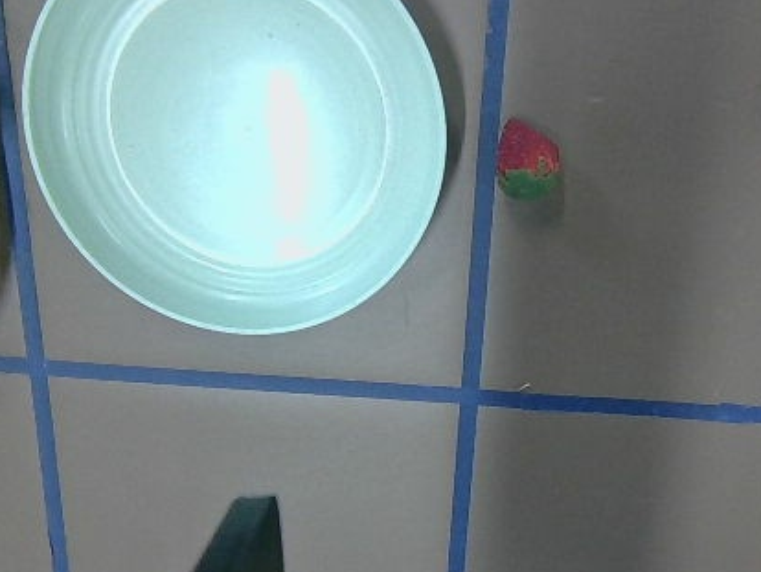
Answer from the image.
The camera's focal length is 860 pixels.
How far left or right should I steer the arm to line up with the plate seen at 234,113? Roughly 13.4 cm left.
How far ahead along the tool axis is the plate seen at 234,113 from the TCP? Close to 27.2 cm.
